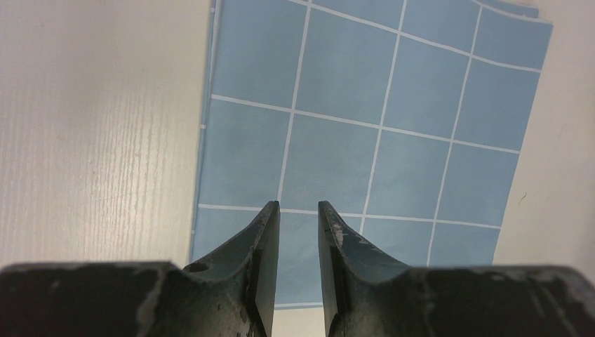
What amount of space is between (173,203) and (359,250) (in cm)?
18.1

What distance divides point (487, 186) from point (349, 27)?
0.717ft

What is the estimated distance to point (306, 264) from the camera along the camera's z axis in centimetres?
27.1

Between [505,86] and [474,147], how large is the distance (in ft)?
0.224

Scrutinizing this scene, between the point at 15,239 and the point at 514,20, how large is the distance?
451 millimetres

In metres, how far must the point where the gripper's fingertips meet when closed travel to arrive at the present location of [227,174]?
0.104

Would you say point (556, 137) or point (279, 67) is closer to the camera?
point (279, 67)

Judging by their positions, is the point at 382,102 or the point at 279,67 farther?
the point at 382,102

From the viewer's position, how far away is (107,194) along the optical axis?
21.3 centimetres

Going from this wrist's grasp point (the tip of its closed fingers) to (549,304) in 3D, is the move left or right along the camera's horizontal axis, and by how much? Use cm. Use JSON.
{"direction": "right", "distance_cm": 2.7}

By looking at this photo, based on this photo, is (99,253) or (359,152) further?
(359,152)

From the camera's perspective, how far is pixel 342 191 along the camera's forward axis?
269mm

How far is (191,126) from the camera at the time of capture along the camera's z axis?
22.2 cm

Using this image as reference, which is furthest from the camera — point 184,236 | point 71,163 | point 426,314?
point 184,236

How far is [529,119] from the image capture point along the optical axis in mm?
324

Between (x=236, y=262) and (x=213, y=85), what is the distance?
17.4cm

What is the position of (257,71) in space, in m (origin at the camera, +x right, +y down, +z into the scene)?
(-0.034, -0.074, 0.229)

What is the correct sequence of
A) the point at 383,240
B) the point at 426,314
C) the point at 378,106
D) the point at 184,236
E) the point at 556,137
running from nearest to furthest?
the point at 426,314 → the point at 184,236 → the point at 378,106 → the point at 383,240 → the point at 556,137

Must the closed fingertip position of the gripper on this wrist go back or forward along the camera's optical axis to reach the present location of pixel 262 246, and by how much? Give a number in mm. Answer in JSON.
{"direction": "back", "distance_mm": 60}

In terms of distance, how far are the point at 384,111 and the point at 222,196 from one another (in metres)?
0.157

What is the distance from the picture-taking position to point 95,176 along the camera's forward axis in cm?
20.9

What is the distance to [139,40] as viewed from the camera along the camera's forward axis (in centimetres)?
20.3

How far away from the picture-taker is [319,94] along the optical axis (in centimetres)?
24.7

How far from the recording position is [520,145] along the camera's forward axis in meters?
0.320

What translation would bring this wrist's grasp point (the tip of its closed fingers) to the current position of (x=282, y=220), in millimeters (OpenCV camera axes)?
(-15, 24, 107)

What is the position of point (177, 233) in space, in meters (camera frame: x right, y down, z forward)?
(-0.096, 0.049, 0.232)

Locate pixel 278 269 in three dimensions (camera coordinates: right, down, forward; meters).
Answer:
(-0.020, 0.087, 0.263)
